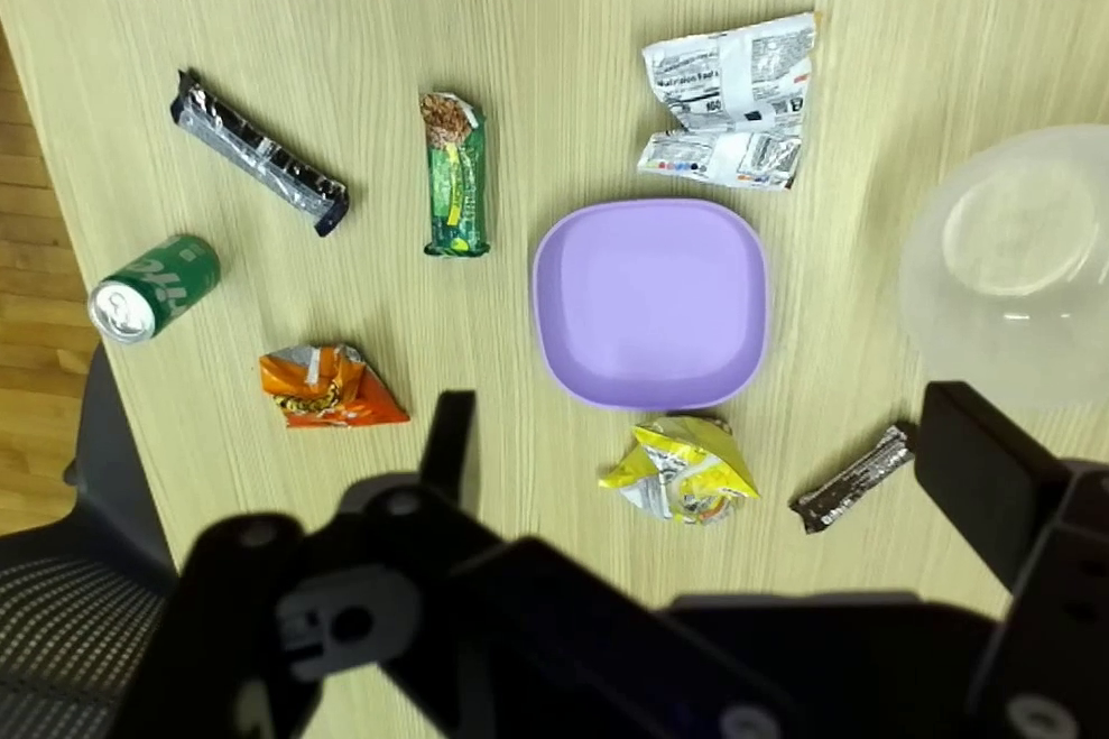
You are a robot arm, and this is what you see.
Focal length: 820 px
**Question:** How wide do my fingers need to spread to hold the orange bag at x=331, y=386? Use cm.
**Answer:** 10.2

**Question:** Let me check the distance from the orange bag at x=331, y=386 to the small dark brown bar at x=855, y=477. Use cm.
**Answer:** 45.7

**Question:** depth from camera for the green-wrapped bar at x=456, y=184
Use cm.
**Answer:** 62.9

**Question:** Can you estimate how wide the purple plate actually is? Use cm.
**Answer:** 18.8

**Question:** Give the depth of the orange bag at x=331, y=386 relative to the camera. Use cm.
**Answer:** 69.9

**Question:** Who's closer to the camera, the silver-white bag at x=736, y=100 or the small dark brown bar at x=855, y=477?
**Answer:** silver-white bag

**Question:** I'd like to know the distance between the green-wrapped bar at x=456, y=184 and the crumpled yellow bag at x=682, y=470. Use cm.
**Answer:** 28.8

